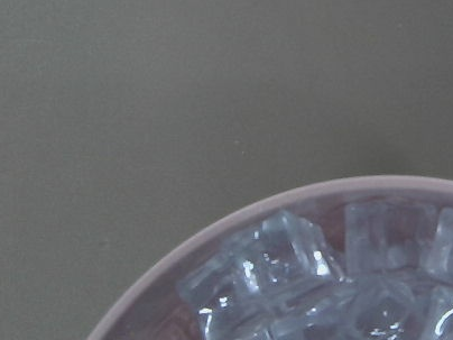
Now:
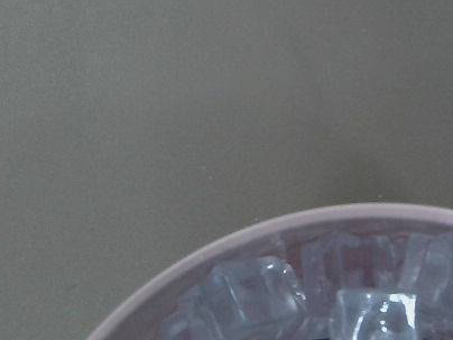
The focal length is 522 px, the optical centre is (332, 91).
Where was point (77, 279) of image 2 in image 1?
[107, 237]
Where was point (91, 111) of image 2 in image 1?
[133, 79]
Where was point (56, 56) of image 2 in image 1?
[104, 24]
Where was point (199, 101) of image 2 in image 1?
[237, 78]
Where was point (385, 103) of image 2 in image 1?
[415, 96]
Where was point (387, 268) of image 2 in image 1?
[418, 241]
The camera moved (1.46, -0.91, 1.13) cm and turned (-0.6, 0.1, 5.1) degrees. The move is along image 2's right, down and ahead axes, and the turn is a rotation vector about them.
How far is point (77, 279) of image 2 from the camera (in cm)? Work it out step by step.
In image 1: (107, 237)
Lens distortion: small
Corrected for the turn = (107, 237) rotated by (0.6, -0.1, -5.1) degrees = (120, 251)
Shift in x = 120 − 77 = 43 px
Pixels from centre = 120 − 332 = -212 px
Depth = (focal length × move right − pixels from centre × move ahead) / shift = (522 × 1.46 − (-212) × 1.13) / 43 = (762.12 − (-239.56)) / 43 = 1001.68 / 43 = 23.3 cm
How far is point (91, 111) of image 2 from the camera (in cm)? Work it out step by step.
In image 1: (133, 79)
Lens distortion: small
Corrected for the turn = (133, 79) rotated by (0.6, -0.1, -5.1) degrees = (131, 91)
Shift in x = 131 − 91 = 40 px
Pixels from centre = 131 − 332 = -201 px
Depth = (focal length × move right − pixels from centre × move ahead) / shift = (522 × 1.46 − (-201) × 1.13) / 40 = (762.12 − (-227.13)) / 40 = 989.25 / 40 = 24.7 cm
